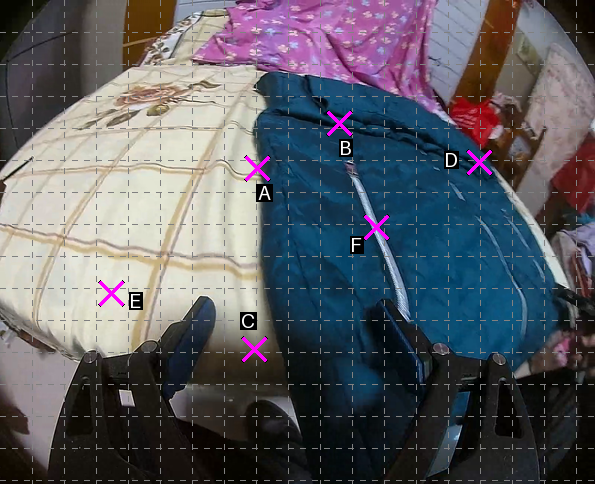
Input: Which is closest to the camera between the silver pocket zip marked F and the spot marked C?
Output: The spot marked C
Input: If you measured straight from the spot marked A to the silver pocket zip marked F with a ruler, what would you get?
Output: 12.1 centimetres
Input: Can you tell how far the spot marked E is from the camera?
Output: 10.7 centimetres
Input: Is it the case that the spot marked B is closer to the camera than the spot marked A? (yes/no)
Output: No
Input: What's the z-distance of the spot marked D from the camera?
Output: 34.5 centimetres
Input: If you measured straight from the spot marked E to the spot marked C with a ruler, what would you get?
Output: 9.7 centimetres
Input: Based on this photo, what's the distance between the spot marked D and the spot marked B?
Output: 33.7 centimetres
